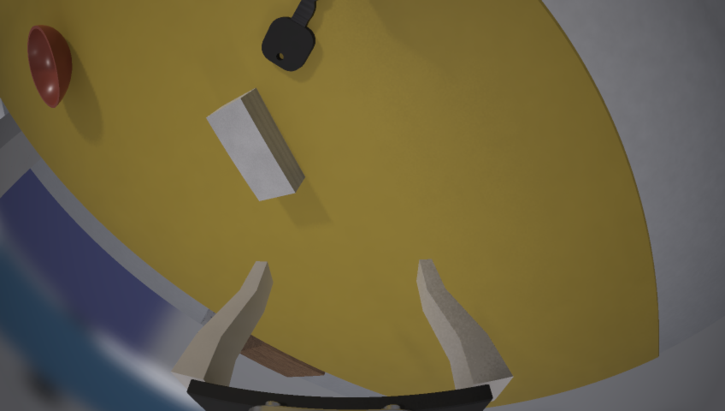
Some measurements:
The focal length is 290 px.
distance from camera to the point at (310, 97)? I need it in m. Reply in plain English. The point at (310, 97) is at a depth of 0.139 metres.
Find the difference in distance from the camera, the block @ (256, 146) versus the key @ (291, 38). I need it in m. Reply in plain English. Relative to the camera, the block @ (256, 146) is deeper than the key @ (291, 38) by 0.030 metres.
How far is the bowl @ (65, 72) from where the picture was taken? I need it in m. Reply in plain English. The range from the camera to the bowl @ (65, 72) is 0.131 metres.
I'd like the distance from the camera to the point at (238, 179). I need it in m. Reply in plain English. The distance from the camera to the point at (238, 179) comes out to 0.189 metres.
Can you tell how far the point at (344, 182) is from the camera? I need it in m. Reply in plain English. The point at (344, 182) is at a depth of 0.171 metres.
